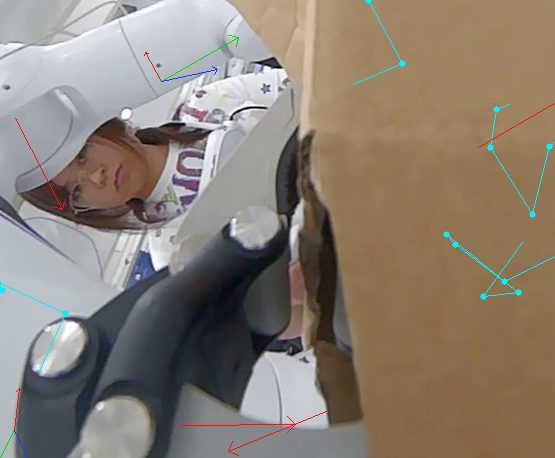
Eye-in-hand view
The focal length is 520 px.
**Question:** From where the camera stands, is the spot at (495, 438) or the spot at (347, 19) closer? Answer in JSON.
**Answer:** {"result": "spot at (495, 438)"}

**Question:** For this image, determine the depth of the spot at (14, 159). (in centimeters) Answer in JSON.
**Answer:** {"result_cm": 50.1}

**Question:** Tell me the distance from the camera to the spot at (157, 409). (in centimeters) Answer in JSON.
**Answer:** {"result_cm": 6.9}

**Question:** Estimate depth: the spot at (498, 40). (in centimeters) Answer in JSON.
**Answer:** {"result_cm": 7.2}

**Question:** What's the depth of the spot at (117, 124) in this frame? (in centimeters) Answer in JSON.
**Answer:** {"result_cm": 90.3}

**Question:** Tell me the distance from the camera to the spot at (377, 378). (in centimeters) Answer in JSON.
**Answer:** {"result_cm": 5.8}

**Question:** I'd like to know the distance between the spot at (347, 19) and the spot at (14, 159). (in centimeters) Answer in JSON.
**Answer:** {"result_cm": 49.7}

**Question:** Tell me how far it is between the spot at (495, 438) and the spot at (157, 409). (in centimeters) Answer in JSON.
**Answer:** {"result_cm": 3.8}

